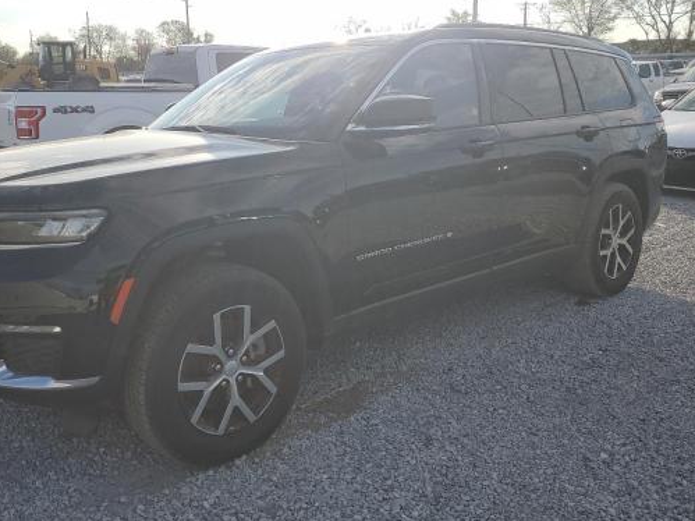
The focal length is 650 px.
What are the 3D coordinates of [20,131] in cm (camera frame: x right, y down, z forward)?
(-385, -151, 740)

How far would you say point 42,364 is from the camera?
2.28 metres

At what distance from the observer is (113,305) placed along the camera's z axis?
2.29 metres

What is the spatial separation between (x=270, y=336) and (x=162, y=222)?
717 millimetres

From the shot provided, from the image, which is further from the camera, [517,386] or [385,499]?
[517,386]

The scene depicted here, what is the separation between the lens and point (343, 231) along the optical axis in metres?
2.98

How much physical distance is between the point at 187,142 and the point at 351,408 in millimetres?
1532

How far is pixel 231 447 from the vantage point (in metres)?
2.71

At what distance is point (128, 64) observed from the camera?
7161cm

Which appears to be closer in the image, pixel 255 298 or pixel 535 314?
pixel 255 298

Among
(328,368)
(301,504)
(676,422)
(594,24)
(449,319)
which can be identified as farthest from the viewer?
(594,24)

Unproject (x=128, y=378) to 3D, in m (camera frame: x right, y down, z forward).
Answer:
(-0.83, 0.45, 2.44)

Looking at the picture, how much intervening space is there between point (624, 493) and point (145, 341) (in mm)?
1934

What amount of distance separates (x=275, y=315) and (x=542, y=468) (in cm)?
127

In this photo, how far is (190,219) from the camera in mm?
2462

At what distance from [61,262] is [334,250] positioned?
1.20 m

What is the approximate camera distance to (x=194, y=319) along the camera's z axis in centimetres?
250

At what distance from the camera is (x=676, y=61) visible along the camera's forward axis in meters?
39.9

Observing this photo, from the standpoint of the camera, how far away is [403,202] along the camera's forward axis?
3.23 m

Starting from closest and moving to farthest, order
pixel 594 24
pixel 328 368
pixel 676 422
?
pixel 676 422 → pixel 328 368 → pixel 594 24

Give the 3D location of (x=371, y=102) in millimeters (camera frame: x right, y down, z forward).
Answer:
(114, -768, 3147)

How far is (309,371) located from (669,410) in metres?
1.82

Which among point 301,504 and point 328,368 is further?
point 328,368
